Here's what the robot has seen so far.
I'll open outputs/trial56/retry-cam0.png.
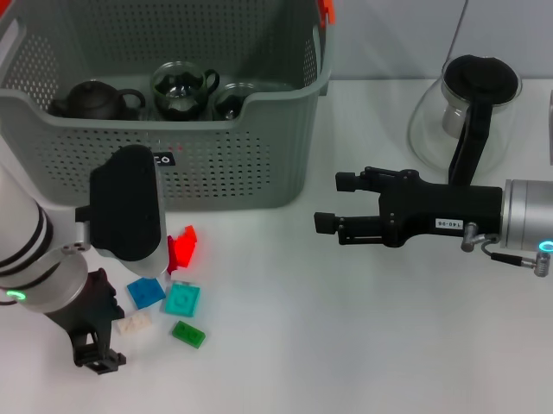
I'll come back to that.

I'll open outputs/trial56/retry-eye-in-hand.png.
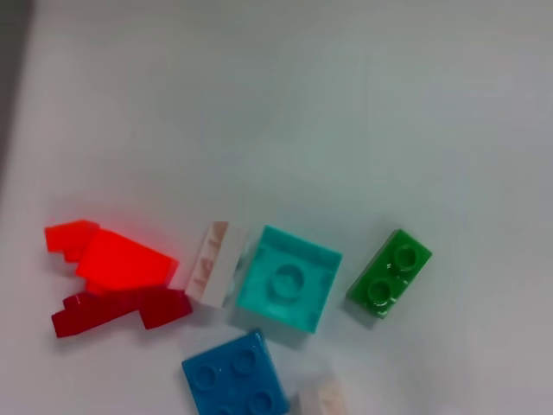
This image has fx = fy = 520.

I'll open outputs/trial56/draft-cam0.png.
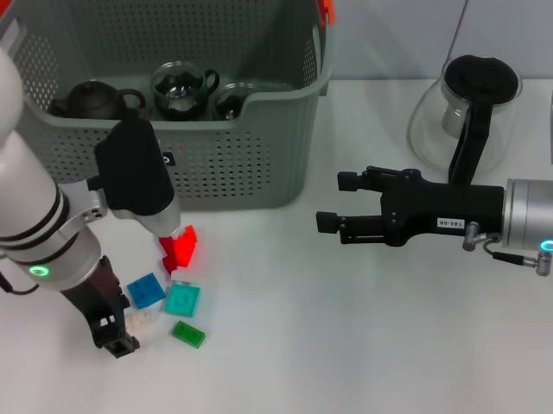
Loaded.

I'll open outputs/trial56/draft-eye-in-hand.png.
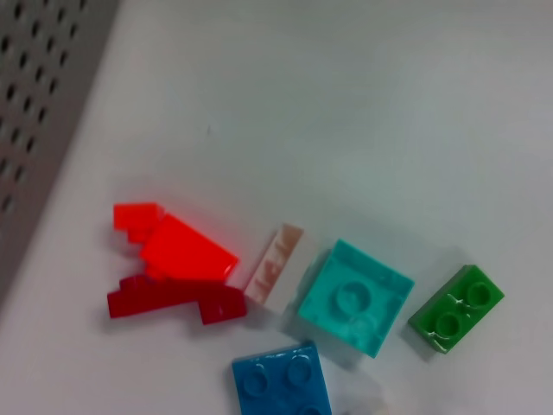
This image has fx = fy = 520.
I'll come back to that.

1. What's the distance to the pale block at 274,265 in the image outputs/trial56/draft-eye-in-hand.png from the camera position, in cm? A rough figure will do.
I'd estimate 20 centimetres.
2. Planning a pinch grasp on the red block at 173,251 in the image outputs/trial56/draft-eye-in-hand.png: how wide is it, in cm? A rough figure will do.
My estimate is 2 centimetres.
